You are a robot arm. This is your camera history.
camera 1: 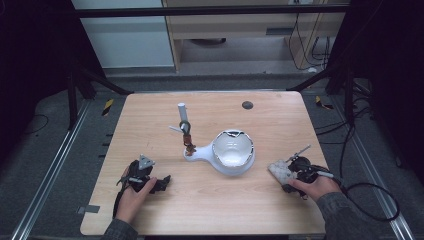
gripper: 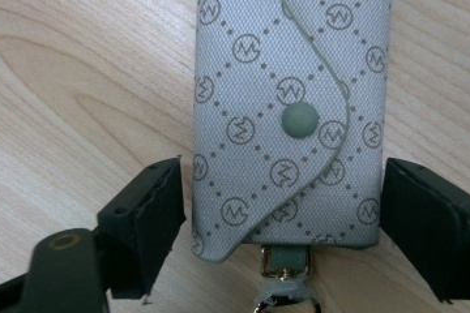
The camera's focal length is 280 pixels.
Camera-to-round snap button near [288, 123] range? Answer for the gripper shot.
~8.2 cm
